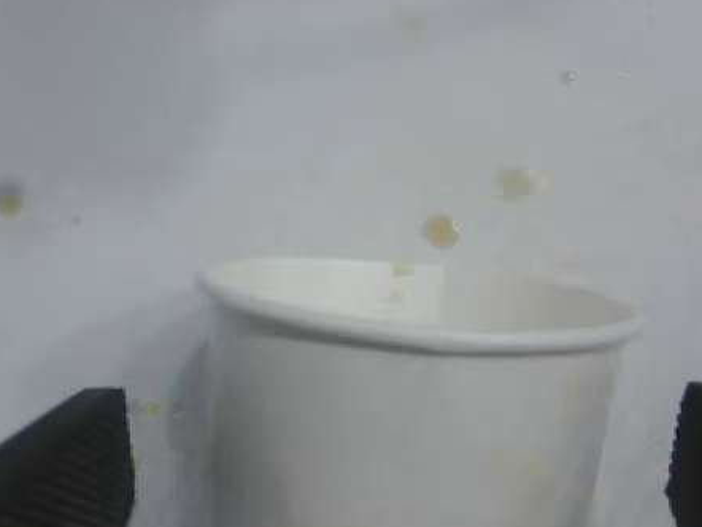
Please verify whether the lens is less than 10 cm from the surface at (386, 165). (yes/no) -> No
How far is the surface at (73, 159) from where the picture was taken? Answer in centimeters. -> 19.4 cm
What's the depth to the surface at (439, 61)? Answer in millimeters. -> 183 mm
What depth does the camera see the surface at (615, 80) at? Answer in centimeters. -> 17.7 cm
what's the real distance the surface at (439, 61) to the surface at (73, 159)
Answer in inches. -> 3.4 in
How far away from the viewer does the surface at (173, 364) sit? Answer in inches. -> 7.3 in
